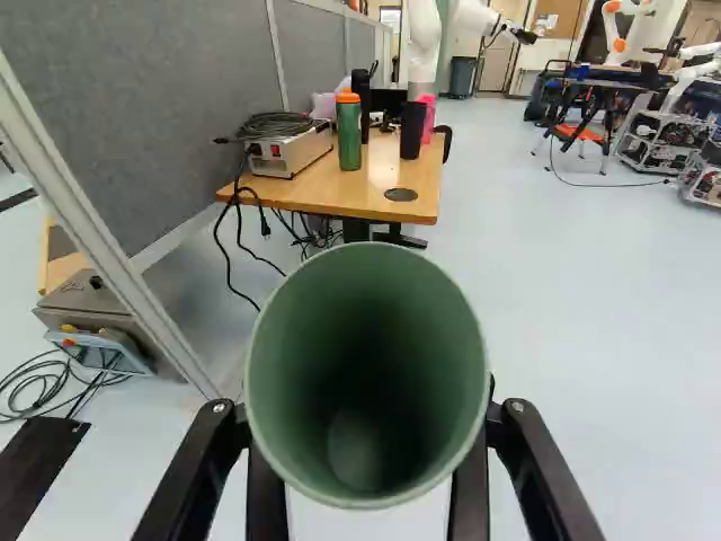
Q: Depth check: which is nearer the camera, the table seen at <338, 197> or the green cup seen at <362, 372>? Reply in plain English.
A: In the depth comparison of the table seen at <338, 197> and the green cup seen at <362, 372>, the closer one is the green cup.
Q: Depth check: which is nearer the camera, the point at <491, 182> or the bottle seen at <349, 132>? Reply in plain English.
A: In the depth comparison of the point at <491, 182> and the bottle seen at <349, 132>, the closer one is the bottle seen at <349, 132>.
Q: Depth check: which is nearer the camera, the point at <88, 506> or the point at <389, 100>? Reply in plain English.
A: In the depth comparison of the point at <88, 506> and the point at <389, 100>, the closer one is the point at <88, 506>.
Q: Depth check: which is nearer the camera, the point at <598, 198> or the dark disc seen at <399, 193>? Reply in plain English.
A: In the depth comparison of the point at <598, 198> and the dark disc seen at <399, 193>, the closer one is the dark disc seen at <399, 193>.
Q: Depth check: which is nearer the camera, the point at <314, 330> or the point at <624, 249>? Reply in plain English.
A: In the depth comparison of the point at <314, 330> and the point at <624, 249>, the closer one is the point at <314, 330>.
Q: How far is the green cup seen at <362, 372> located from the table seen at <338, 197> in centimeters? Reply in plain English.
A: Straight-line distance, the green cup seen at <362, 372> to the table seen at <338, 197>: 60.4 centimetres.
